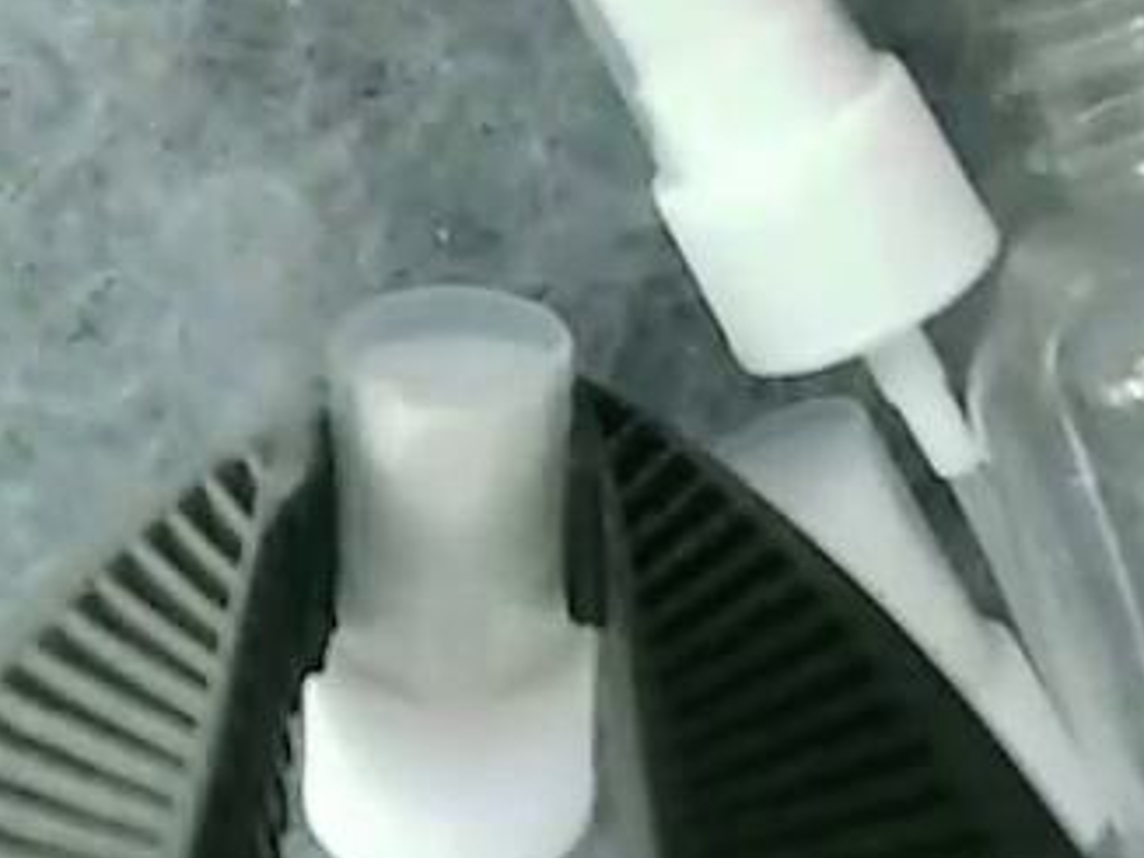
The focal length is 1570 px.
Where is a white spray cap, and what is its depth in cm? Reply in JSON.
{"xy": [827, 218], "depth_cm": 11.8}
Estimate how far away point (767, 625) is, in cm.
10.3
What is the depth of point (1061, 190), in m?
0.139
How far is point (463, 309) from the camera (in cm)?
12.9
